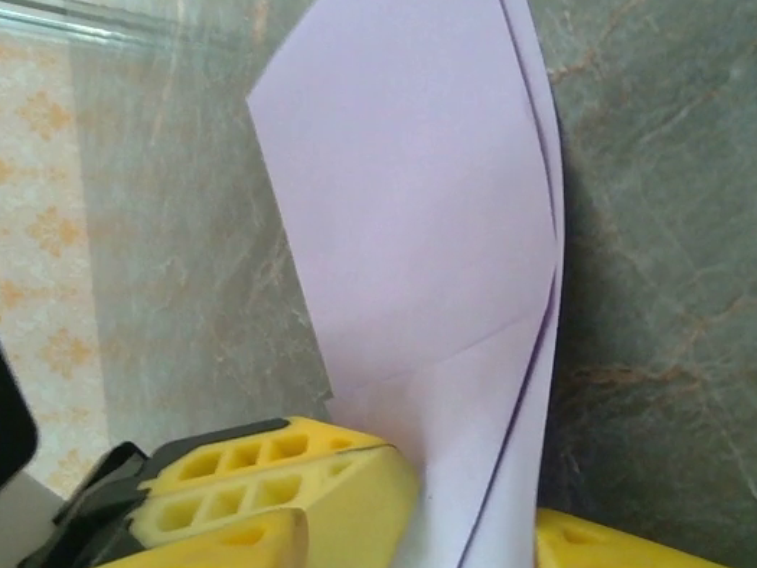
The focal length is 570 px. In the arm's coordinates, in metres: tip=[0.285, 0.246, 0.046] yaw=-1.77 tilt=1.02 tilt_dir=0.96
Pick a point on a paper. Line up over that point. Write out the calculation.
Paper: pixel (421, 225)
Spot straight below the gripper: (533, 495)
Error right in the picture ≈ -0.038 m
Error up in the picture ≈ 0.053 m
Picture right, in the arm's axes = (cos(yaw), sin(yaw)) = (cos(-1.77), sin(-1.77)) = (-0.198, -0.980)
Picture up, in the arm's axes = (-sin(yaw), cos(yaw)) = (0.980, -0.198)
Move = error right × picture right + error up × picture up = -0.038 × (-0.198, -0.980) + 0.053 × (0.980, -0.198) = (0.059, 0.027) m
Goal = tip + move = (0.285, 0.246) + (0.059, 0.027) = (0.344, 0.273) m
Distance to move = √(0.059² + 0.027²) = 0.065 m
Already lined up (within 0.02 m)? 0.065 ≥ 0.02, so no
